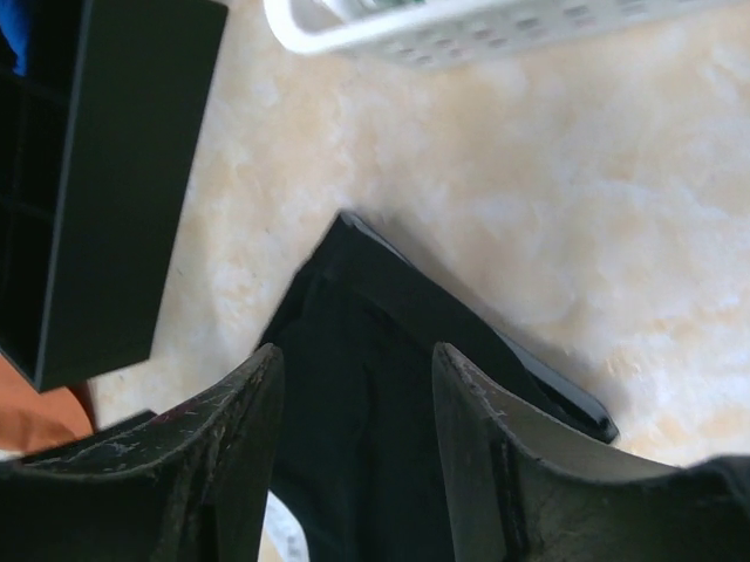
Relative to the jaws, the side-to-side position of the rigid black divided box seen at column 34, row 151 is 20.0 centimeters to the left.
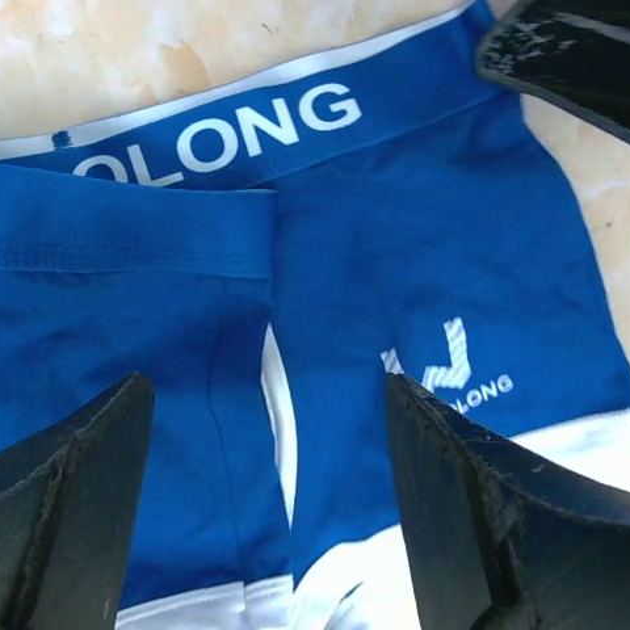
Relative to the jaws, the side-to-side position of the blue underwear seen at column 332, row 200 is 2.3 centimeters to the right.
